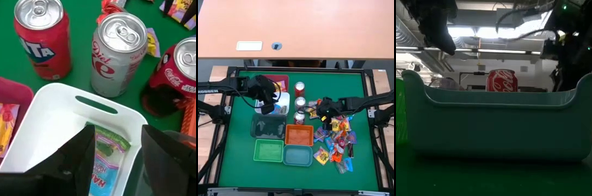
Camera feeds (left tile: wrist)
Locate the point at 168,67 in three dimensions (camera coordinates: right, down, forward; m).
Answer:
(0.076, -0.034, 0.216)

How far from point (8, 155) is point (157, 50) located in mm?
279

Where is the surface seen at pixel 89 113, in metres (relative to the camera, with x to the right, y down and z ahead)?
(-0.012, 0.022, 0.271)

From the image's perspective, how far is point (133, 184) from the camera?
0.741 ft

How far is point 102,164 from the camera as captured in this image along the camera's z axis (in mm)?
261

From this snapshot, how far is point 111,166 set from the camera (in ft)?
0.859

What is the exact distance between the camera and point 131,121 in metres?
0.244

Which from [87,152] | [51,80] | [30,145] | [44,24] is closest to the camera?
[87,152]

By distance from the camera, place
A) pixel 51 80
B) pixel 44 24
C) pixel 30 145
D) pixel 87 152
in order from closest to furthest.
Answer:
pixel 87 152, pixel 44 24, pixel 30 145, pixel 51 80

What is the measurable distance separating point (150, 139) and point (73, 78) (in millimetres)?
253

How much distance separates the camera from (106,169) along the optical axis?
0.852 ft

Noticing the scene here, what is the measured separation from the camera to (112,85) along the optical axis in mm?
268

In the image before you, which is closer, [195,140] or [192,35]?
[195,140]

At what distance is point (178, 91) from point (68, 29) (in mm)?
148

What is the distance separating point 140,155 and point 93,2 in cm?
30.4

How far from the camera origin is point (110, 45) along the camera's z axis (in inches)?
8.28

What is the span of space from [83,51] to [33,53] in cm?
11.9

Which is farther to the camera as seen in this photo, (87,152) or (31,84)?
(31,84)

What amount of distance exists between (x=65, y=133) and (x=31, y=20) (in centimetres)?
15.6

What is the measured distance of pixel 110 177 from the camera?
257 millimetres

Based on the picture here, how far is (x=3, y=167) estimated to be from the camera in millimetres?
201

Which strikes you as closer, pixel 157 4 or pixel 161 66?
pixel 161 66

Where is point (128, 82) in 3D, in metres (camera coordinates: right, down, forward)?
(0.042, -0.022, 0.275)
